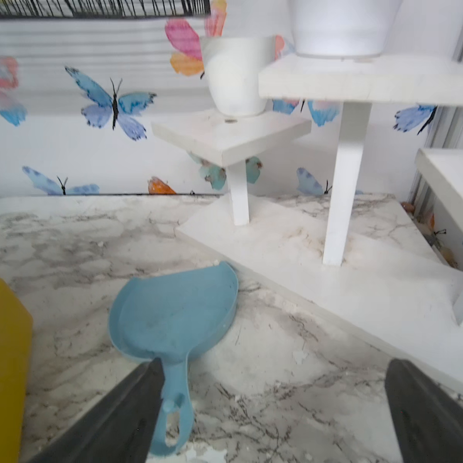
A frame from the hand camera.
Question: Relative to my gripper, is the blue dustpan located at <171, 313> on the left or the right?
Answer: left

